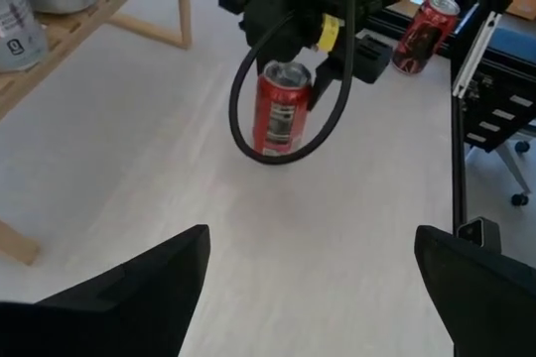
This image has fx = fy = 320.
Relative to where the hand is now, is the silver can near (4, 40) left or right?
It's left for the silver can near (4, 40).
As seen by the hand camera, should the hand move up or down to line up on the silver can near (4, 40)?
I'd say up.
